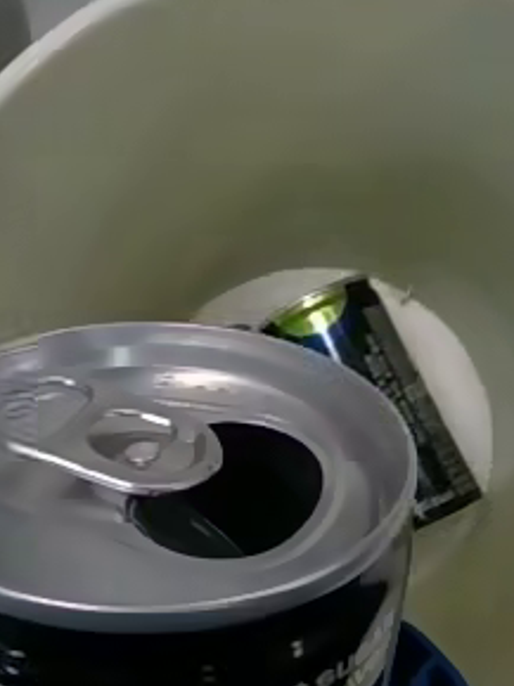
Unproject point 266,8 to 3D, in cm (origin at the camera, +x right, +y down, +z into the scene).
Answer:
(0.2, -8.6, 23.8)

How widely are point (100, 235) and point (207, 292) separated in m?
0.109

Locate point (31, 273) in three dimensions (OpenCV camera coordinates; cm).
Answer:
(-6.6, -2.1, 26.9)

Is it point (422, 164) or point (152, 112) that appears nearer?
point (152, 112)

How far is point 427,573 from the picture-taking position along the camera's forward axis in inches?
15.97

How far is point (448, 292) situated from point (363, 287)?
3.8 centimetres

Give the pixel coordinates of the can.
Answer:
(152, 500)

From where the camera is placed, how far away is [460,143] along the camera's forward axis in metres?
0.288

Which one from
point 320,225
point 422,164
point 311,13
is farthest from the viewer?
point 320,225

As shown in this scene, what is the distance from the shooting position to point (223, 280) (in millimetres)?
402

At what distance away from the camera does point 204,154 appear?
0.983 ft

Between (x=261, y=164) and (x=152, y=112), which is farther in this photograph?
(x=261, y=164)

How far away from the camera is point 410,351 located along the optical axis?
415 millimetres

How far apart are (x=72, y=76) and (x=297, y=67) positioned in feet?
0.221

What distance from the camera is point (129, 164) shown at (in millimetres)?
279

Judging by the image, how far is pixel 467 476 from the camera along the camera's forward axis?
1.306 ft

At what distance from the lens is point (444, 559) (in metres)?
0.403

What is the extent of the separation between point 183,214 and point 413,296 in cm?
12.7
